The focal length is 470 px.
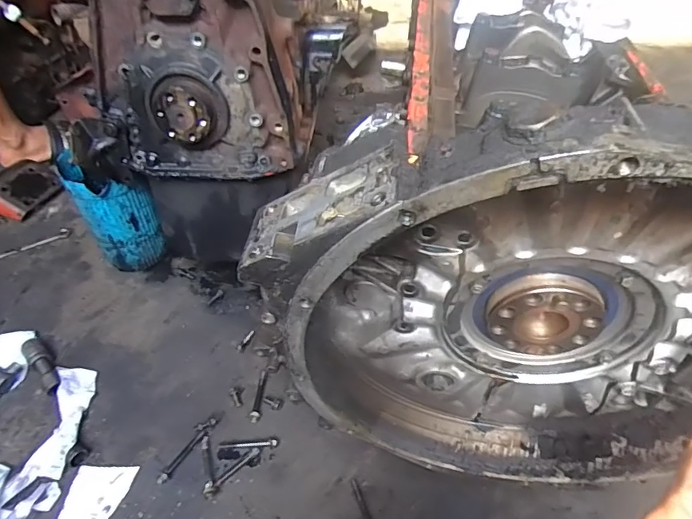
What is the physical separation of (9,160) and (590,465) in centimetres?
151.5

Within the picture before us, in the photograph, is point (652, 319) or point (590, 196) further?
point (652, 319)

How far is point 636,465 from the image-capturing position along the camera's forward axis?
1.941 ft

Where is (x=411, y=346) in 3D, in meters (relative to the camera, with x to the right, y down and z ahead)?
(0.080, 0.105, 0.564)

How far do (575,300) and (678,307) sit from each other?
9.0cm

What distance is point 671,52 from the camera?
78.62 inches

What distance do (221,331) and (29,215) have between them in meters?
0.630

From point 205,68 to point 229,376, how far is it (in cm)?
55.2

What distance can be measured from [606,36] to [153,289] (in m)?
1.010

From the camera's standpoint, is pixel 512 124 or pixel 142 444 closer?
pixel 512 124

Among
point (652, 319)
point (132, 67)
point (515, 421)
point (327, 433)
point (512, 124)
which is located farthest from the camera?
point (327, 433)

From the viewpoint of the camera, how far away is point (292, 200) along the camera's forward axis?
42.7cm

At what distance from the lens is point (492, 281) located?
0.492 m

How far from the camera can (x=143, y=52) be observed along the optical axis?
2.400 feet

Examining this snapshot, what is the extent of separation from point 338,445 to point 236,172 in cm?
51.9

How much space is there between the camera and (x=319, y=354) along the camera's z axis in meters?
0.577

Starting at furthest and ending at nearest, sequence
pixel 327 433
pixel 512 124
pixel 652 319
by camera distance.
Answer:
pixel 327 433 > pixel 652 319 > pixel 512 124

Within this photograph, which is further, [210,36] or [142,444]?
[142,444]

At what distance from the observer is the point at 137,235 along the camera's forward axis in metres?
1.005

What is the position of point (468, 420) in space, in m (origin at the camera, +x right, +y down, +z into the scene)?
(0.181, 0.238, 0.689)

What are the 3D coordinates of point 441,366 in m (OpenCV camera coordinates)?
(0.121, 0.136, 0.588)

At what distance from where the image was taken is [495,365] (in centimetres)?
58.4

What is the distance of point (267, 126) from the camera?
0.816m
